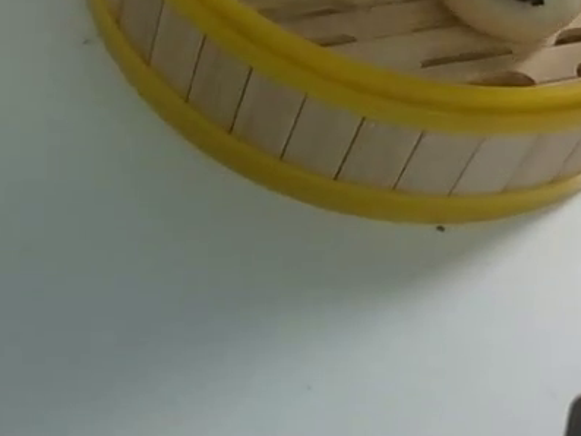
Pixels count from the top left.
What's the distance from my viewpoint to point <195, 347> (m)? 0.392 m
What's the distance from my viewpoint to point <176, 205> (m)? 0.417 m
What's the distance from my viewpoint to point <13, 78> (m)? 0.428 m
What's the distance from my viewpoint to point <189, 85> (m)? 0.410 m
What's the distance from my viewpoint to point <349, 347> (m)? 0.404 m
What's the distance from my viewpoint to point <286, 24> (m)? 0.411 m
